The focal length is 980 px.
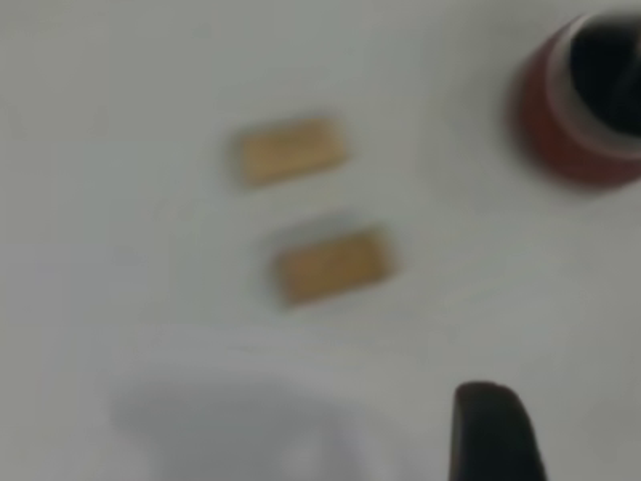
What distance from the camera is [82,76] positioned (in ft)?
1.92

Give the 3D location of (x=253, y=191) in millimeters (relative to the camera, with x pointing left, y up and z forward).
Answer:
(39, 29, 576)

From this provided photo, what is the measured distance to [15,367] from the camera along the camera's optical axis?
21.74 inches

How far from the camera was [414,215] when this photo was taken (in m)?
0.58

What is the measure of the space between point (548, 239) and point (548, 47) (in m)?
0.11

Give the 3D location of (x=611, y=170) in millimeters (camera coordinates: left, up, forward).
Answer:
(-161, 39, 543)

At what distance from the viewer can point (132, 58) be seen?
23.17 inches

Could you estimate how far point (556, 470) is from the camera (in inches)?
21.79

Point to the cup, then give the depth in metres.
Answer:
(603,106), 0.533 metres

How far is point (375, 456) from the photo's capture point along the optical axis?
551 mm

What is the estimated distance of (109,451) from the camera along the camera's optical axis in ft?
1.79

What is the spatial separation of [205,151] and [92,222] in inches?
3.05

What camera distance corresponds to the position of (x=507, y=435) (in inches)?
4.31

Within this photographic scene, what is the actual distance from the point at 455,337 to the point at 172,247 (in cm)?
17.2

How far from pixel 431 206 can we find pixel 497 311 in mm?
73
